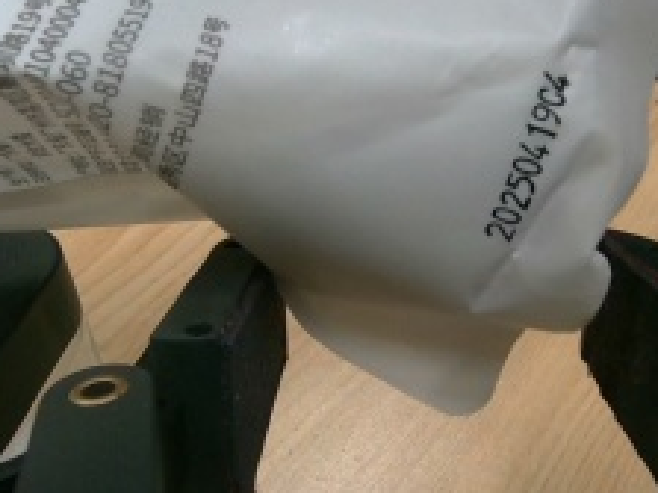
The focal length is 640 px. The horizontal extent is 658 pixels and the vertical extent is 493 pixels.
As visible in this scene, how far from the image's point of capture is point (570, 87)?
6.1cm

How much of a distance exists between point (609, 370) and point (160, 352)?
0.059m

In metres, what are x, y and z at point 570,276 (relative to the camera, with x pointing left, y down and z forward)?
(-0.026, 0.003, 0.068)

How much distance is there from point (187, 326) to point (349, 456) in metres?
0.118

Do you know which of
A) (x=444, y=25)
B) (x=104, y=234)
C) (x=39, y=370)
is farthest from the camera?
(x=104, y=234)

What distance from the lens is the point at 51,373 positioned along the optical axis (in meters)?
0.117

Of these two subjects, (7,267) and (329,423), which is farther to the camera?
(329,423)

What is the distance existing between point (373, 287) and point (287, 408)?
0.415 ft

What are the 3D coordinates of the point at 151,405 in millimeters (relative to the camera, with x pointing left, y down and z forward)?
(17, 15, 63)

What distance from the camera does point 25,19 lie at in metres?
0.079

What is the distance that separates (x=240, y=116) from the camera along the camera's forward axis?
6.4cm

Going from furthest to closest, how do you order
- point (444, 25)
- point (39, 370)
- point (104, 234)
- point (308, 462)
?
point (104, 234)
point (308, 462)
point (39, 370)
point (444, 25)

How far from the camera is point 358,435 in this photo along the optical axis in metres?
0.183

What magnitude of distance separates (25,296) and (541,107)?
9.0 centimetres

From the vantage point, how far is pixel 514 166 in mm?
64

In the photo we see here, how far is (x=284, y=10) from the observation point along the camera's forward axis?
2.48 inches

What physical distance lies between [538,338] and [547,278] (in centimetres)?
15.2

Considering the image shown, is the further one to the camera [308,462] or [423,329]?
[308,462]

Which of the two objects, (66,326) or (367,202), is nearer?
(367,202)

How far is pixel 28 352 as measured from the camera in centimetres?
11.0

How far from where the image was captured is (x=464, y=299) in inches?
2.82

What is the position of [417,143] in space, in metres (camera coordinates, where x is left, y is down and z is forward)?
(-0.009, -0.010, 0.064)
